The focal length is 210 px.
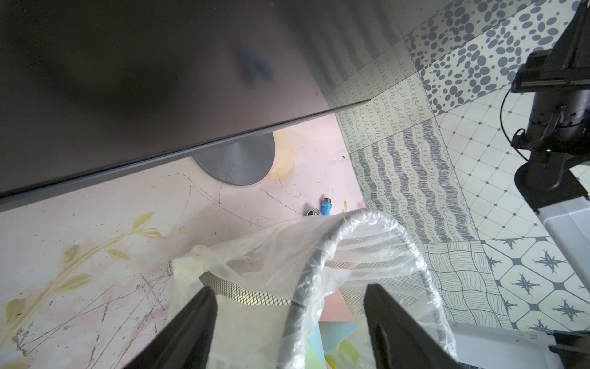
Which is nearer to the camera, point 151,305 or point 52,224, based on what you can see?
point 52,224

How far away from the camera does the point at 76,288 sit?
236 mm

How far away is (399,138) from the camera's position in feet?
2.279

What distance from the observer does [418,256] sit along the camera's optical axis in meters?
0.226

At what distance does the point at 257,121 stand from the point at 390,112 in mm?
643

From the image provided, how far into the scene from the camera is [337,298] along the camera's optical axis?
0.279 m

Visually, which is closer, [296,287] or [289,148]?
[296,287]

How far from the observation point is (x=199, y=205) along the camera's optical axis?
34.9 cm

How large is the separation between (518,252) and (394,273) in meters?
0.573

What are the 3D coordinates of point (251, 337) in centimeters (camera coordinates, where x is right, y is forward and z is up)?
(-2.1, 10.9, -7.8)

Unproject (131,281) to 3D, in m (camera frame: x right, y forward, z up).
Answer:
(-0.207, 0.268, -0.124)

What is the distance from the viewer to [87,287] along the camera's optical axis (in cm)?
24.1

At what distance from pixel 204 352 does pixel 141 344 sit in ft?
0.866

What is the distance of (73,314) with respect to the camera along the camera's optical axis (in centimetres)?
22.9

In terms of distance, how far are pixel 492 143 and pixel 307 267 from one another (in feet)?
2.209

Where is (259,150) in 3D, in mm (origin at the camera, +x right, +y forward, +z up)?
(-68, 450, 59)

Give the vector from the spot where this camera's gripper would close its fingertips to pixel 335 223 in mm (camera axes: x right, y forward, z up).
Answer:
(32, 55, 21)

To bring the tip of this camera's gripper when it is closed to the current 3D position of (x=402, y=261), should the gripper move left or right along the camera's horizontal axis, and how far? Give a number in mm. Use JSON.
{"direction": "right", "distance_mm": 124}

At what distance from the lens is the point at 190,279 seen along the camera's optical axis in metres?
0.162

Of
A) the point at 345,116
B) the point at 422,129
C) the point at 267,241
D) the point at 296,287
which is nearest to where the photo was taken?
the point at 296,287

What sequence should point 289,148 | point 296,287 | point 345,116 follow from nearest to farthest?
point 296,287
point 289,148
point 345,116

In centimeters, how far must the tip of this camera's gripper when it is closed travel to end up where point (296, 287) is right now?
2.1

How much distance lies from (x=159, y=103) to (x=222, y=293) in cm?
12.5

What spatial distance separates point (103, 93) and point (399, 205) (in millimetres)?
809

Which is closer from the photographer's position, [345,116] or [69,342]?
[69,342]

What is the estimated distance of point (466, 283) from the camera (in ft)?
2.101

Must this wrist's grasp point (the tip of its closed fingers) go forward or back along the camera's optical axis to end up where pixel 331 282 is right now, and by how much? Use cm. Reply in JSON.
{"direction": "forward", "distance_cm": 4.3}
